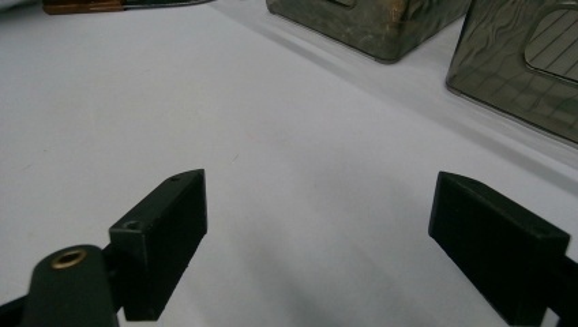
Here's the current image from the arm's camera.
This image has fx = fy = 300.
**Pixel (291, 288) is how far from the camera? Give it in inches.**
I'd say 4.9 inches.

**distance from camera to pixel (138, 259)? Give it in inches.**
Depth: 2.5 inches.

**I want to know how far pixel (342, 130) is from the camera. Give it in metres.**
Depth: 0.179 metres.

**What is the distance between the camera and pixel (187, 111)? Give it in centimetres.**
Somewhere near 20.8 centimetres.

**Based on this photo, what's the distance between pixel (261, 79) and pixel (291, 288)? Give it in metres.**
Looks like 0.151 metres.

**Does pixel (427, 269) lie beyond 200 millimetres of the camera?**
No.

